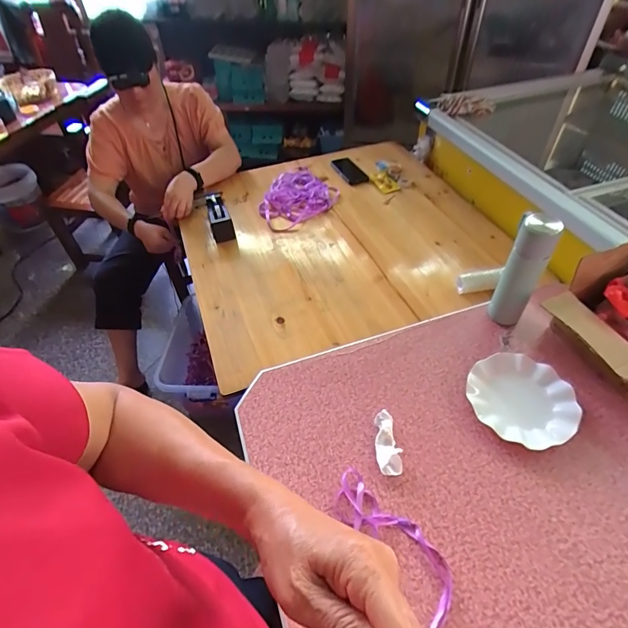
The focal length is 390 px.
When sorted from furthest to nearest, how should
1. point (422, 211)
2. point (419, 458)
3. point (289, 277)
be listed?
point (422, 211) > point (289, 277) > point (419, 458)

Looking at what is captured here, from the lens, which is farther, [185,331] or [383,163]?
[185,331]

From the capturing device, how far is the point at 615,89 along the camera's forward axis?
1.693 meters

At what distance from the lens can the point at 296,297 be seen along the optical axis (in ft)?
3.116

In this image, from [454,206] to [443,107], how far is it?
11.77 inches

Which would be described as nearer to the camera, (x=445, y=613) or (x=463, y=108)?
(x=445, y=613)

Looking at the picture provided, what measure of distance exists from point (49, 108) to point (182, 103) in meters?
1.397

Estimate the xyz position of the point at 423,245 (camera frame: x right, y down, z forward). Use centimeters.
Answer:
(28.9, -18.1, 103.0)

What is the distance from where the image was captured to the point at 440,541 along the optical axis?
1.888 feet

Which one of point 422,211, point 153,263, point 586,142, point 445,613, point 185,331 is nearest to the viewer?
point 445,613

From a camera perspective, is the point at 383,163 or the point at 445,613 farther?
the point at 383,163

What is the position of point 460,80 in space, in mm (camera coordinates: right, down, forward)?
(609, -972, 1633)

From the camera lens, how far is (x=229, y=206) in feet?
3.977

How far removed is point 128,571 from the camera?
223 mm

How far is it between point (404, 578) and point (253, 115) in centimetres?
209.5

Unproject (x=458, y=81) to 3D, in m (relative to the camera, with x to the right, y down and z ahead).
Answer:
(0.601, -0.969, 1.635)

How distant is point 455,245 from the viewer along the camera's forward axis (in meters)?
1.021

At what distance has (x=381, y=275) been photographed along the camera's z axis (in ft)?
3.217

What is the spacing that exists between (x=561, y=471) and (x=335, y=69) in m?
1.855

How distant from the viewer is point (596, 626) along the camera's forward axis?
50.1 cm

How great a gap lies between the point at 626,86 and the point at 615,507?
1.894 metres

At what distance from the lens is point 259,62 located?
175.2 centimetres

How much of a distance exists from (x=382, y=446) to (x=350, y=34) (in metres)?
1.543
